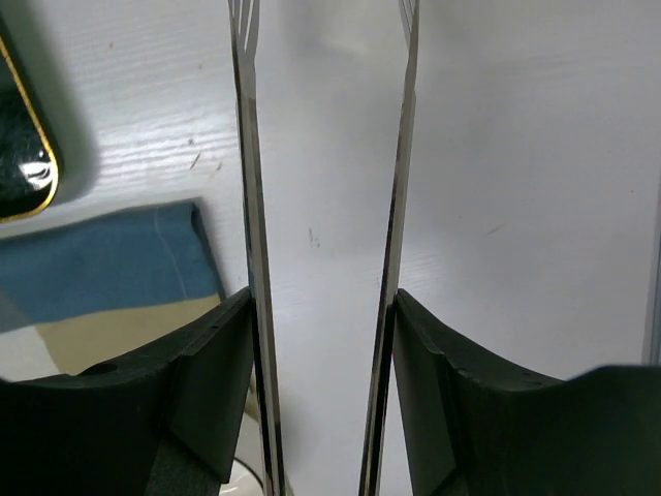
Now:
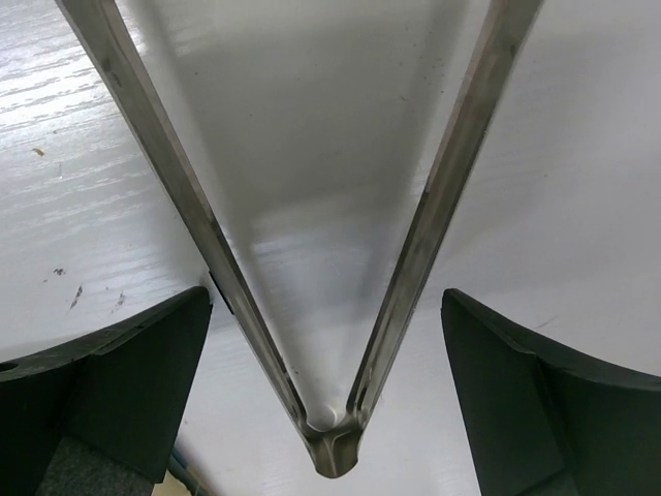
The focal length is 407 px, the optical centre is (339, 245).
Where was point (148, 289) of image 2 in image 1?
[235, 161]
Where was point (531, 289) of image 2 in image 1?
[480, 195]
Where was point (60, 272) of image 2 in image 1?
[191, 142]
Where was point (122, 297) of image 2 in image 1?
[220, 164]
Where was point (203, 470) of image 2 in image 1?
hidden
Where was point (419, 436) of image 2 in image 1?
hidden
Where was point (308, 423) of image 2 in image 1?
hidden
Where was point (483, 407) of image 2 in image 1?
on the gripper
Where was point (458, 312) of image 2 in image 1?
on the gripper
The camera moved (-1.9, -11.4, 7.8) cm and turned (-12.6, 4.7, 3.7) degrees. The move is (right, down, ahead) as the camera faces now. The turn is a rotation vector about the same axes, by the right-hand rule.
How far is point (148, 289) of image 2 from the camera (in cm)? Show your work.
Same point in image 1: (235, 161)
Lens distortion: small
With the camera's turn undone = (235, 161) rotated by (12.6, -4.7, -3.7) degrees = (180, 67)
Parallax in y = 67 − 289 = -222 px
Pixels from centre = 67 − 245 = -178 px
Depth = (focal length × move down − pixels from centre × move ahead) / parallax = (407 × (-11.4) − (-178) × 7.8) / (-222) = (-4639.8 − (-1388.4)) / (-222) = -3251.4 / (-222) = 14.6 cm
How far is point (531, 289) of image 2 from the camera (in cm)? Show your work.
Same point in image 1: (480, 195)
Lens distortion: small
With the camera's turn undone = (480, 195) rotated by (12.6, -4.7, -3.7) degrees = (444, 94)
Parallax in y = 94 − 289 = -195 px
Pixels from centre = 94 − 245 = -151 px
Depth = (focal length × move down − pixels from centre × move ahead) / parallax = (407 × (-11.4) − (-151) × 7.8) / (-195) = (-4639.8 − (-1177.8)) / (-195) = -3462 / (-195) = 17.8 cm
